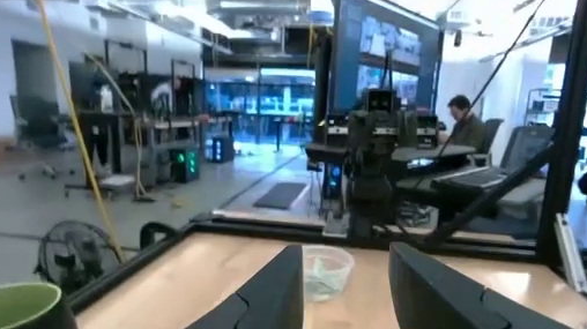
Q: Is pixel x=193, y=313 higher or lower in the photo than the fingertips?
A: Lower
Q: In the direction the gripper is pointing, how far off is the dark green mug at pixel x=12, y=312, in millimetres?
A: About 177 mm
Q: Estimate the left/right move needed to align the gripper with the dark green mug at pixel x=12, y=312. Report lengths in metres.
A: 0.278 m to the left
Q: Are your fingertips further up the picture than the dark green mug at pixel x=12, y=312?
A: Yes
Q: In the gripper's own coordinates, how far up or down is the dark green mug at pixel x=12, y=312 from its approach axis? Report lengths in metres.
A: 0.161 m down
